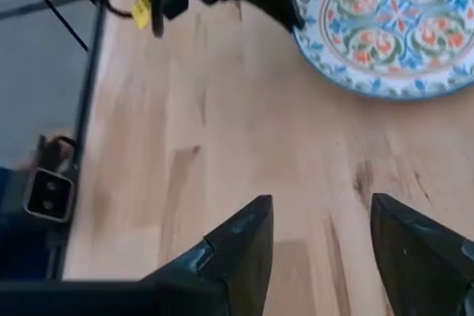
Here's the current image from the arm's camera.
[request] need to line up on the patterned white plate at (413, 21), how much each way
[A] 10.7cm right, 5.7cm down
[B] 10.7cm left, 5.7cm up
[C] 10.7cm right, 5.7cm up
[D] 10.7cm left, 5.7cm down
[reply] C
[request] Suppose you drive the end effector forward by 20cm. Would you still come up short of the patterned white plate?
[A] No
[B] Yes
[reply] B
